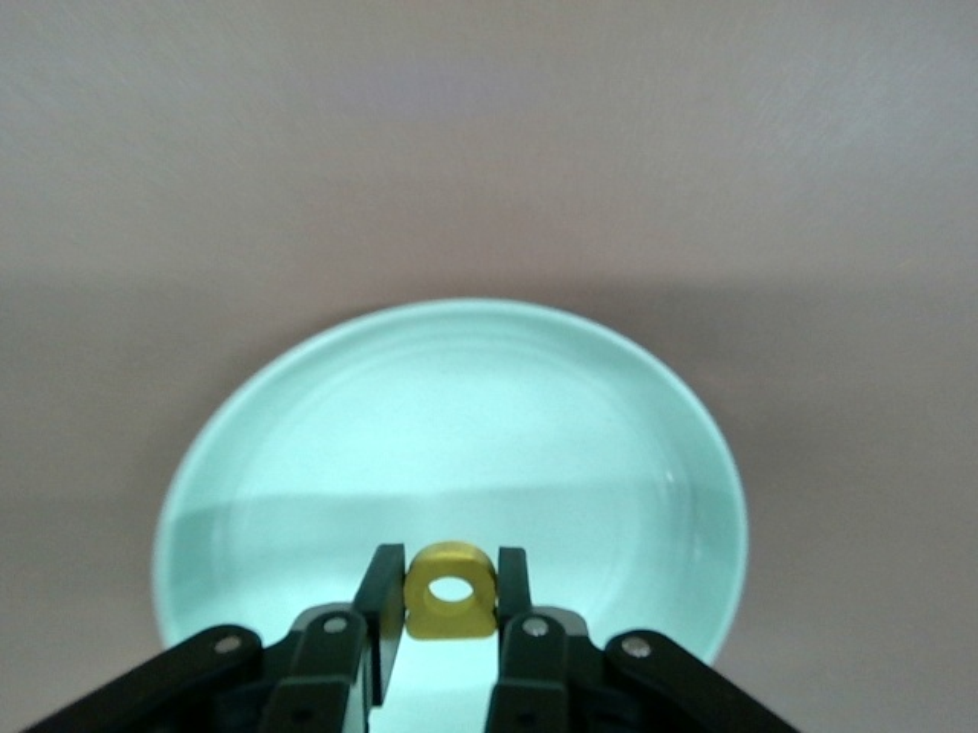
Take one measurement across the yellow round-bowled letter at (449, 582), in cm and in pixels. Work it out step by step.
Physical size ≈ 2.5 cm
Edges: (448, 541), (451, 638)
Size in pixels = √((451 − 448)² + (638 − 541)²) = 97 px
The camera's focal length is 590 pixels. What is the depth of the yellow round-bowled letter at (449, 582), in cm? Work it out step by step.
Distance = focal length × physical size ÷ size in pixels = 590 × 2.5 ÷ 97 = 15.2 cm
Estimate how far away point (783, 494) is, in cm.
23.8
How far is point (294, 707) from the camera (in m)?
0.089
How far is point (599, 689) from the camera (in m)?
0.106
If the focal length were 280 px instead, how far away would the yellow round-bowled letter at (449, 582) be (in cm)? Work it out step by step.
Distance = focal length × physical size ÷ size in pixels = 280 × 2.5 ÷ 97 = 7.2 cm
